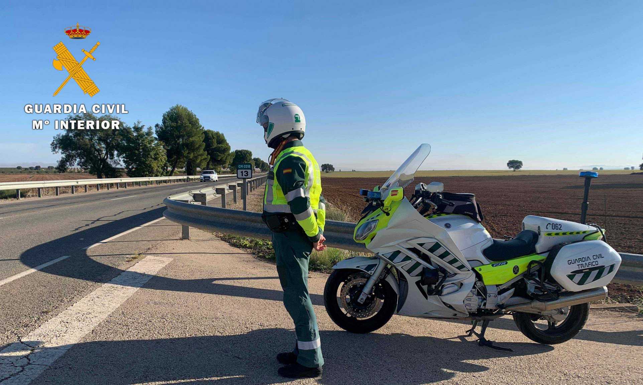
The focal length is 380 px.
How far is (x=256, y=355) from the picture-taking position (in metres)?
2.98

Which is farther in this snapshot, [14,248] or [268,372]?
[14,248]

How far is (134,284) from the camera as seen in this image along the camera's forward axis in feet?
15.0

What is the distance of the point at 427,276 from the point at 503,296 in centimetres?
72

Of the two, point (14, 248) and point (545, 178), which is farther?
point (545, 178)

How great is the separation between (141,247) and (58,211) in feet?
23.7

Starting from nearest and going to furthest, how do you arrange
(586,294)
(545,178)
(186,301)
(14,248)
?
(586,294) < (186,301) < (14,248) < (545,178)

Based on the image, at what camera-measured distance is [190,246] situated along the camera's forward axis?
7004 mm

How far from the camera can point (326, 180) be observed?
71062mm

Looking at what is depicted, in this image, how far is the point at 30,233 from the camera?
25.6 ft

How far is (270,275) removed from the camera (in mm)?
5332

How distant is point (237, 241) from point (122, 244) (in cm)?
205

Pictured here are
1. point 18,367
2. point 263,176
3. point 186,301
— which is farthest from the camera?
point 263,176

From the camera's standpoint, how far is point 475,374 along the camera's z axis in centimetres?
283

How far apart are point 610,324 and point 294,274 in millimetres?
3485

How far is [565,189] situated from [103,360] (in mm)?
43895

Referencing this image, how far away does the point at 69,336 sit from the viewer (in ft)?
10.3

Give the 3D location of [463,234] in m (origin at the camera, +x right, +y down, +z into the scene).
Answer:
(1.31, 0.39, 3.49)

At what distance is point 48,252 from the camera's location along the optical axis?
611cm

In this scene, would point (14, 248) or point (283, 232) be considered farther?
point (14, 248)

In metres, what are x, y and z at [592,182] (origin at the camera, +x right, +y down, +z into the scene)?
(34.79, -1.26, 48.50)

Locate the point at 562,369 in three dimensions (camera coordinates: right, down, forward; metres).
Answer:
(1.87, 1.37, 2.94)

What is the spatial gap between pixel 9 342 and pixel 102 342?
71 centimetres
